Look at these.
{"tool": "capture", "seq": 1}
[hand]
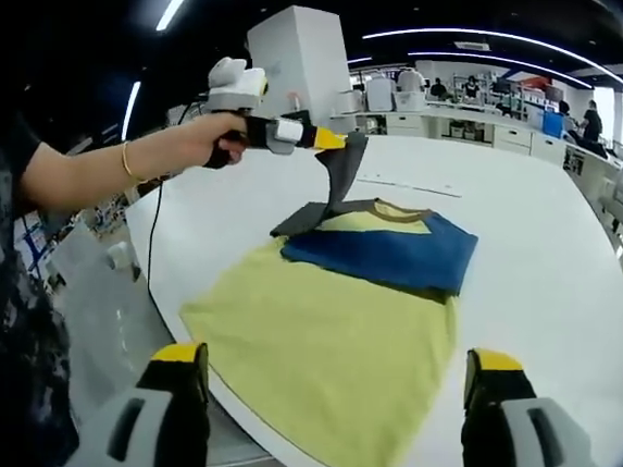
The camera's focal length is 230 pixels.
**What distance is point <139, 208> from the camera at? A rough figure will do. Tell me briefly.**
From the lens, point <139, 208> is about 108 centimetres away.

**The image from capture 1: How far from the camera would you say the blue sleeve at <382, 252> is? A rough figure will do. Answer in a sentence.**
The z-distance from the camera to the blue sleeve at <382, 252> is 34 centimetres.

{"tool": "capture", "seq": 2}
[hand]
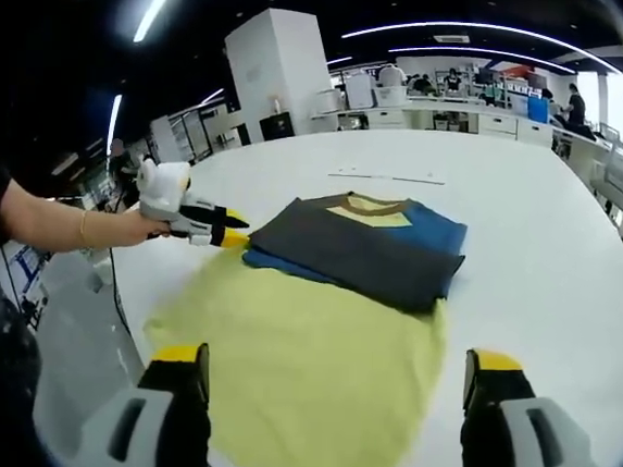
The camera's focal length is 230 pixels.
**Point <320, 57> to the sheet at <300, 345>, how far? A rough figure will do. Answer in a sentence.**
Measured in 3D, the distance from point <320, 57> to the sheet at <300, 345> is 367 centimetres.

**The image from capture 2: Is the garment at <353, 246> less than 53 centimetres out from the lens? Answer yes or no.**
yes

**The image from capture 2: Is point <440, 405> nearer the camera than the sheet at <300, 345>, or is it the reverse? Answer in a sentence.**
Comparing point <440, 405> and the sheet at <300, 345>, the smaller distance from the camera belongs to point <440, 405>.

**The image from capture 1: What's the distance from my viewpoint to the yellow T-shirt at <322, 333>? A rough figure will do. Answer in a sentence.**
The image puts the yellow T-shirt at <322, 333> at a depth of 25 centimetres.

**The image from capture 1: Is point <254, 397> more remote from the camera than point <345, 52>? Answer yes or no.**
no

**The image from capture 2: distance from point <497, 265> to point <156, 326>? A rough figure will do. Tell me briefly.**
The estimated distance from point <156, 326> to point <497, 265> is 49 centimetres.

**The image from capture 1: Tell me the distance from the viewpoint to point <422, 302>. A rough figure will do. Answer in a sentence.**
From the look of it, point <422, 302> is 25 centimetres from the camera.

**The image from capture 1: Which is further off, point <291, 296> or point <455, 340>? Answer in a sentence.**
Comparing how far point <291, 296> and point <455, 340> are from the camera, the farther is point <291, 296>.

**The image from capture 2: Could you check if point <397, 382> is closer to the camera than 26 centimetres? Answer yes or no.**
yes

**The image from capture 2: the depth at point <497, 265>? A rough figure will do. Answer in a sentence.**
The estimated depth of point <497, 265> from the camera is 21 centimetres.

